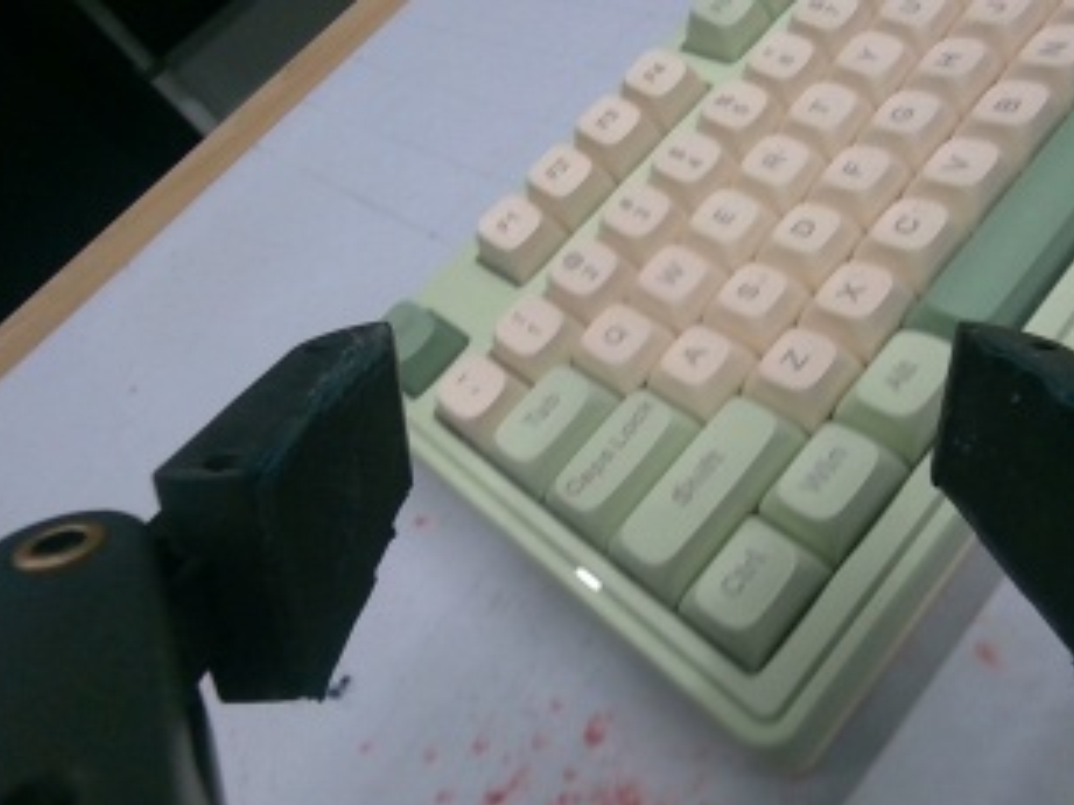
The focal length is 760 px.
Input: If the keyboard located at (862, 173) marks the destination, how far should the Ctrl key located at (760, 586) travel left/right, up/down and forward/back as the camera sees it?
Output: Right by 2.9cm / up by 8.2cm / forward by 3.8cm.
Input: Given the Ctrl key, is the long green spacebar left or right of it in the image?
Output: Right.
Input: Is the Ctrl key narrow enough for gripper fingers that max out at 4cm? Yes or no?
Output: Yes.
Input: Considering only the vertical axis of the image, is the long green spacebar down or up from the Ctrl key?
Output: Up.
